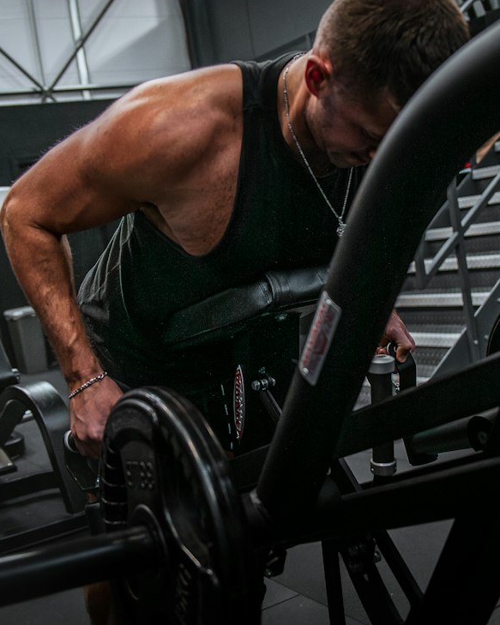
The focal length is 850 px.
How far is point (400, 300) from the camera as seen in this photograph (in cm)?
502

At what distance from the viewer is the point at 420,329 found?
15.2 feet

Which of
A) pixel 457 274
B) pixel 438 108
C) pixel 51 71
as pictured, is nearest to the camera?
pixel 438 108

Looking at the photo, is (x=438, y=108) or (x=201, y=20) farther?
(x=201, y=20)

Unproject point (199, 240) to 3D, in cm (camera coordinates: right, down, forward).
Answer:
(-9, -13, 151)

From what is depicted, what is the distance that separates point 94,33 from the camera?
10.7 metres

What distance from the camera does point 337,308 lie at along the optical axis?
891 mm

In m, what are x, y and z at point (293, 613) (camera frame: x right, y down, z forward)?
(0.12, 0.82, 2.28)

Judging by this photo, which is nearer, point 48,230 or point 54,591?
point 54,591

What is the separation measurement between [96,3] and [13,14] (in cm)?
105

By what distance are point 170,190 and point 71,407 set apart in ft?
1.34

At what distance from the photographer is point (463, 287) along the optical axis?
3.98 meters

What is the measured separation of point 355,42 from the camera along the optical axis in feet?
4.00

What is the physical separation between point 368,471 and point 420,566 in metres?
0.98

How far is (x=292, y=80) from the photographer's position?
4.78 ft

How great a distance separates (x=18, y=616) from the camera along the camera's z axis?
252 cm

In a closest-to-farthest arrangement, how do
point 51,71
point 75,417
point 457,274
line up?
point 75,417, point 457,274, point 51,71

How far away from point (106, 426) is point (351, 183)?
743 mm

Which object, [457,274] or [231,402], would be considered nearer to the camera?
[231,402]

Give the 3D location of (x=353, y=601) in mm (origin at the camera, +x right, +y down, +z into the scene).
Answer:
(285, 793, 2285)

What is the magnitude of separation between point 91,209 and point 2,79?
374 inches

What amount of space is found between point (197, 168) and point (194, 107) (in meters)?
0.10

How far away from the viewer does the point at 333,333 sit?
0.90m
